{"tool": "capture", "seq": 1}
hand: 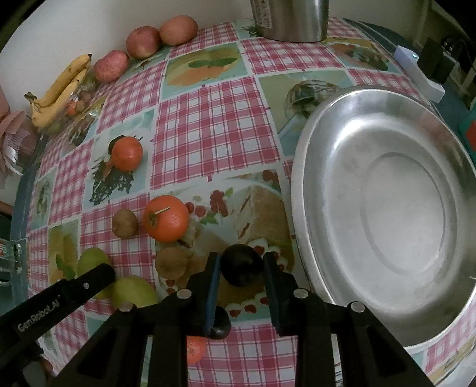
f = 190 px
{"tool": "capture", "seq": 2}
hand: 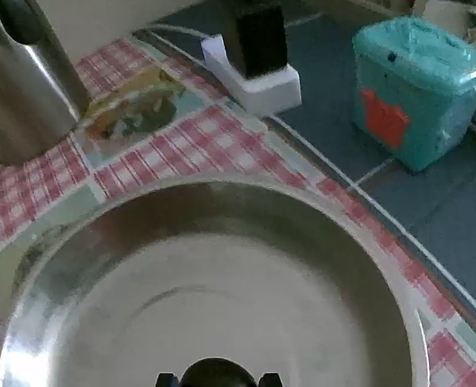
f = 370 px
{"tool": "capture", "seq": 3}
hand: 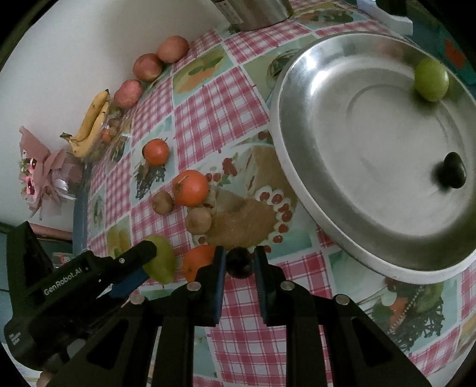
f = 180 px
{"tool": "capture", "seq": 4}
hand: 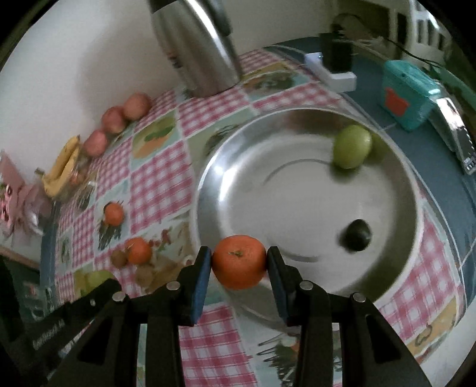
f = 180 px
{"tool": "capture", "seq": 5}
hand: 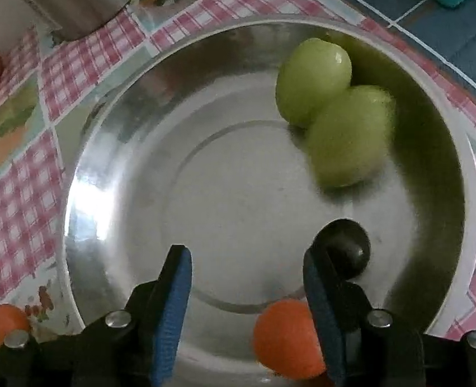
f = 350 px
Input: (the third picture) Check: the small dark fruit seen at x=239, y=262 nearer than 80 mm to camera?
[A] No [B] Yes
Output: A
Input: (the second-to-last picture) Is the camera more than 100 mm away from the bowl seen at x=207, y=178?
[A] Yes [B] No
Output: A
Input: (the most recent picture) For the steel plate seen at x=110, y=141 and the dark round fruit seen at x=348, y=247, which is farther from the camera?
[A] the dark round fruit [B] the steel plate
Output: B
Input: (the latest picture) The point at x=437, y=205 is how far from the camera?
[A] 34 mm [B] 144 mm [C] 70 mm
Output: B
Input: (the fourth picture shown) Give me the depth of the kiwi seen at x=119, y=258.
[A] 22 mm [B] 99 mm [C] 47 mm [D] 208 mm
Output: D
